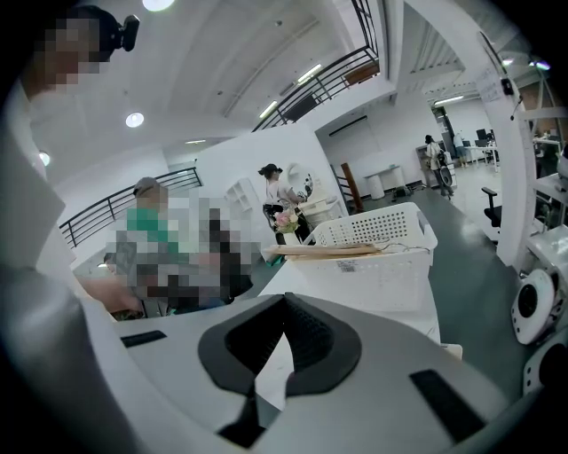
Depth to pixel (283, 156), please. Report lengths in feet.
7.1 ft

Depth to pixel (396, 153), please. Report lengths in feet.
9.2 ft

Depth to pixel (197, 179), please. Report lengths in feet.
13.3 ft

